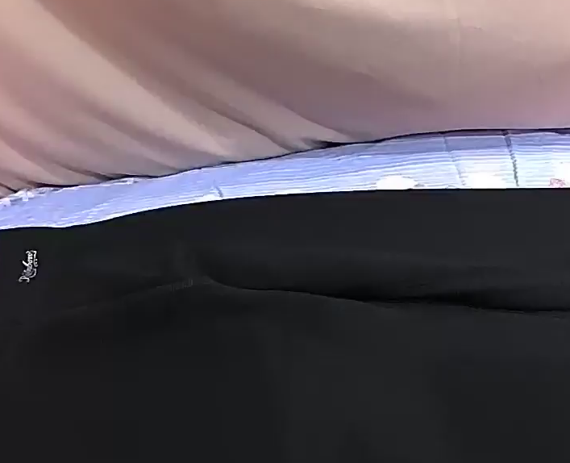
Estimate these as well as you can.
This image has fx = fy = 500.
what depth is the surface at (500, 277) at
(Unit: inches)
11.6 in.
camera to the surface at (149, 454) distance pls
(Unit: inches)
9.3 in.
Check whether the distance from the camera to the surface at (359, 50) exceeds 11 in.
Yes.
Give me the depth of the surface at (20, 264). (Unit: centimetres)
42.7 cm.
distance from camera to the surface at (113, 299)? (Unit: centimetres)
34.9 cm.
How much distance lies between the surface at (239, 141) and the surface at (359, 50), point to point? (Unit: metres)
0.177 m.
